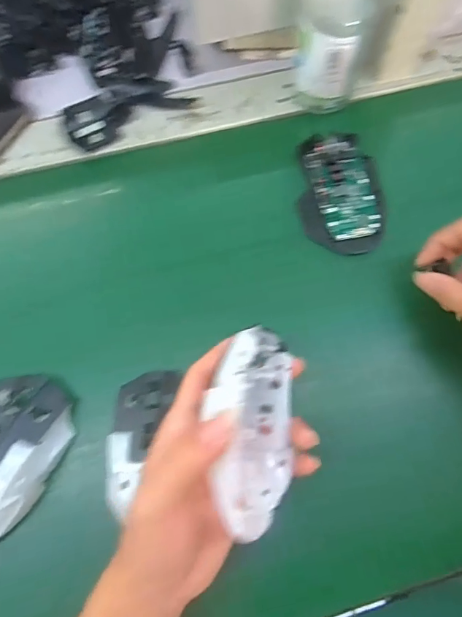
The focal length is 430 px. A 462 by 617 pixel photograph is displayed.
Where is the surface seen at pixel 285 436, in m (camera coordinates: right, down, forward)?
(0.035, 0.080, 0.273)

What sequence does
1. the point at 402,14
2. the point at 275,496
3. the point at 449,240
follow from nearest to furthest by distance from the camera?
the point at 275,496, the point at 449,240, the point at 402,14

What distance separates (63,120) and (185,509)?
0.350 meters

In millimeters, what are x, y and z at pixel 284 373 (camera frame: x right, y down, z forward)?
(36, 42, 281)

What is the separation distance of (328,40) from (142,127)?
0.182 meters

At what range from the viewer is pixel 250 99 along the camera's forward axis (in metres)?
0.411

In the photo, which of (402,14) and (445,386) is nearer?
(402,14)

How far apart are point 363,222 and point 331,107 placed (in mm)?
129

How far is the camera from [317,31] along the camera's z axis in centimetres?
32.1

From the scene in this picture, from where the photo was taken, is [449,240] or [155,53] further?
[155,53]

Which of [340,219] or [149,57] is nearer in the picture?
[340,219]

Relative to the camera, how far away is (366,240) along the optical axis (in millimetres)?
365

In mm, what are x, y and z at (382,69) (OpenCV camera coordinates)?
(144, -226, 386)

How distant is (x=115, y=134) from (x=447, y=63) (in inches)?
13.17

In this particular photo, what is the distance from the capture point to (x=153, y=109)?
406 millimetres

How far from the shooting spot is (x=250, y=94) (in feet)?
1.353

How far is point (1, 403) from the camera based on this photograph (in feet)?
1.061

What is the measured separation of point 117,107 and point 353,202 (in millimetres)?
239

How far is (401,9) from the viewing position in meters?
0.331

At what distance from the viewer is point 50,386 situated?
335 millimetres

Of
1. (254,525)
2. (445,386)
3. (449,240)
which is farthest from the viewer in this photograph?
(445,386)

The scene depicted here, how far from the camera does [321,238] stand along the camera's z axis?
1.219ft

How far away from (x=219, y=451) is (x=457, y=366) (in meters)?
0.279
